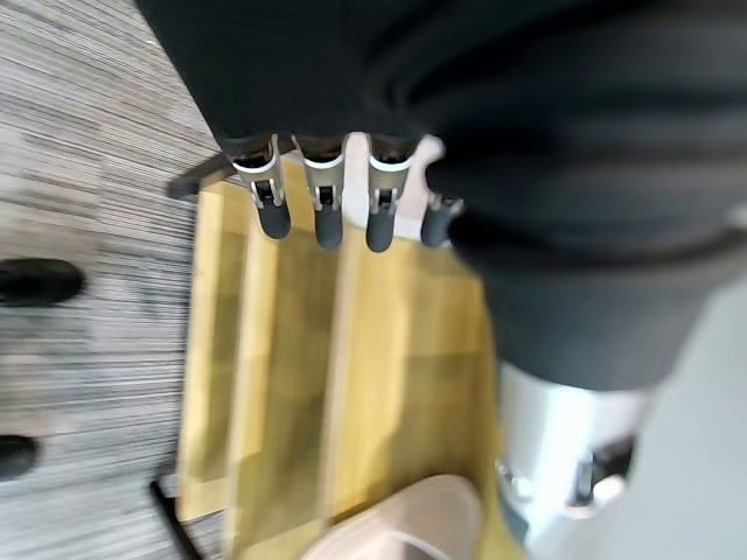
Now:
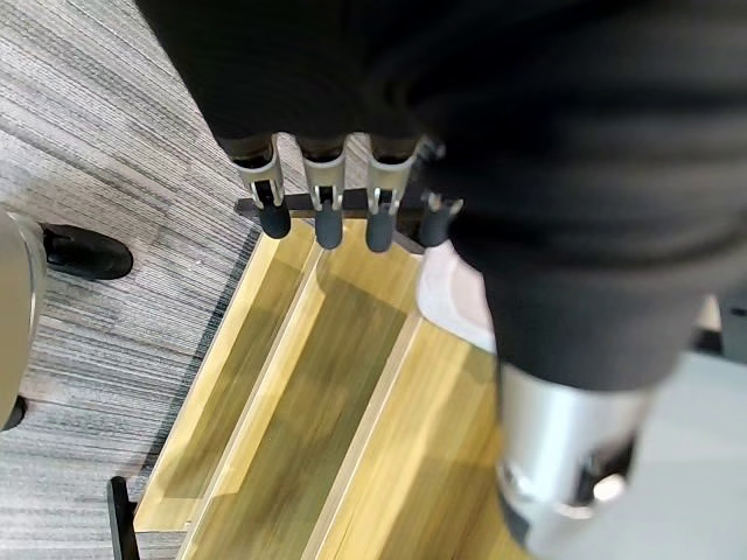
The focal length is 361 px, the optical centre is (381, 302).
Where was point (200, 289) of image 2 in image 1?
[159, 285]
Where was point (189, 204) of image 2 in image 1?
[117, 202]
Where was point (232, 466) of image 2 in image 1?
[245, 429]
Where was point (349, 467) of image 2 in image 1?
[341, 385]
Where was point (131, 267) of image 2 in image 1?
[82, 282]
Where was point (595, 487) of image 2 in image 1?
on the gripper
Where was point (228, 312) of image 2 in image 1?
[193, 300]
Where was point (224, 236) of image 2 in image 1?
[165, 224]
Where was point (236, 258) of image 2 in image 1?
[183, 243]
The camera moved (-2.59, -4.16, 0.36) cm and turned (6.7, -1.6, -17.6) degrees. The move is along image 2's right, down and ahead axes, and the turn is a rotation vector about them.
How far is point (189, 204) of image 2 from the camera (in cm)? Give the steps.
In image 1: (117, 202)
Lens distortion: small
Without the rotation = (117, 202) rotated by (-6.7, 1.6, 17.6) degrees = (175, 178)
Parallax in y = 178 − 204 = -26 px
Pixels from centre = 178 − 302 = -124 px
Depth = (focal length × move down − pixels from centre × move ahead) ÷ parallax = (361 × (-4.16) − (-124) × 0.36) ÷ (-26) = (-1501.76 − (-44.64)) ÷ (-26) = -1457.12 ÷ (-26) = 56.0 cm
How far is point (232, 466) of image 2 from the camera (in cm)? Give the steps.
In image 1: (245, 429)
Lens distortion: small
Without the rotation = (245, 429) rotated by (-6.7, 1.6, 17.6) degrees = (211, 428)
Parallax in y = 428 − 466 = -38 px
Pixels from centre = 428 − 302 = 126 px
Depth = (focal length × move down − pixels from centre × move ahead) ÷ parallax = (361 × (-4.16) − 126 × 0.36) ÷ (-38) = (-1501.76 − 45.36) ÷ (-38) = -1547.12 ÷ (-38) = 40.7 cm
